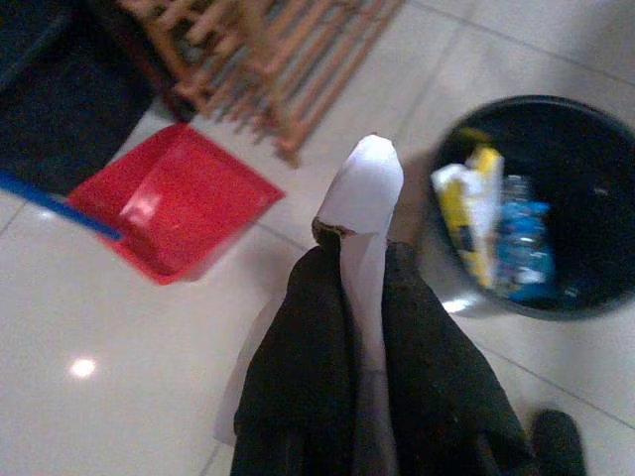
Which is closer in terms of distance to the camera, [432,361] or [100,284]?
[432,361]

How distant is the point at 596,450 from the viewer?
0.606 meters

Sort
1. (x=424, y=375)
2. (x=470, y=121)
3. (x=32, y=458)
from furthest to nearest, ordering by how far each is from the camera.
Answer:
1. (x=32, y=458)
2. (x=470, y=121)
3. (x=424, y=375)

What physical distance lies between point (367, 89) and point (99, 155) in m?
0.513

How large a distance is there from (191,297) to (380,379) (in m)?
0.687

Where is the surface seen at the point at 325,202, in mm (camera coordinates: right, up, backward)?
(1, 7, -79)

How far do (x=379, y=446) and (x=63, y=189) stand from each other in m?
0.828

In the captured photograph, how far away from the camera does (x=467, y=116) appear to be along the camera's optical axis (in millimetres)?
454

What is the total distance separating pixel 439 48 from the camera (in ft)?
2.565

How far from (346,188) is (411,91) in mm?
755

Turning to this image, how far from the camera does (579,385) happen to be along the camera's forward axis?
0.626m

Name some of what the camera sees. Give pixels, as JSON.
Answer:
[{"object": "bin", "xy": [595, 198]}]

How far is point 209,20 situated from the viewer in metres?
0.457

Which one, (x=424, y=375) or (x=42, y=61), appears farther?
(x=42, y=61)

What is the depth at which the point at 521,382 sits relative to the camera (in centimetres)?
62.8

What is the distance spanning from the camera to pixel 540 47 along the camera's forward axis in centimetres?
78.0

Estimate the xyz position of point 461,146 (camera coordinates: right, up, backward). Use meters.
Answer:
(0.169, 0.111, -0.482)

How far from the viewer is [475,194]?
495 mm
